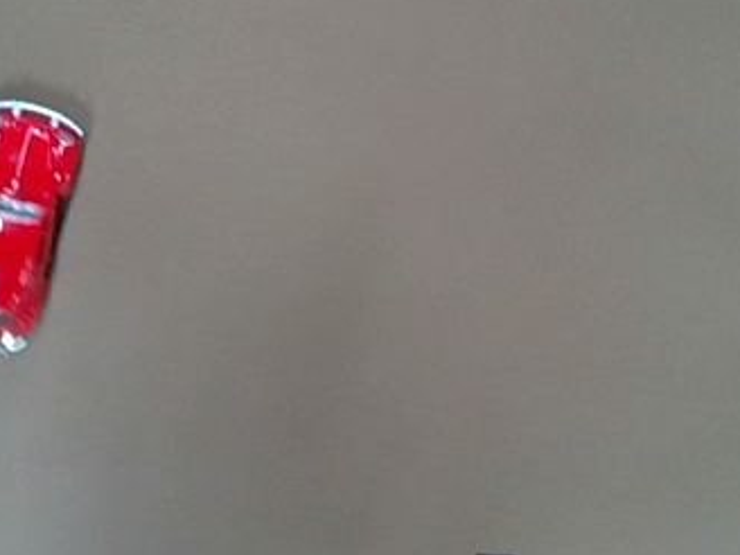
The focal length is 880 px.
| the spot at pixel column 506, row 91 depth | 0.44m |
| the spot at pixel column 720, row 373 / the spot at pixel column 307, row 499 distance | 0.25m |
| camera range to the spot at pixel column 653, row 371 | 0.52m |
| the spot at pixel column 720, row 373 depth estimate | 0.53m |
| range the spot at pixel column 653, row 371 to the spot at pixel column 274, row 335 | 0.22m |
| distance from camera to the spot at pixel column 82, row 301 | 0.42m |
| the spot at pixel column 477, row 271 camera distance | 0.47m |
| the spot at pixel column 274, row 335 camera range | 0.45m |
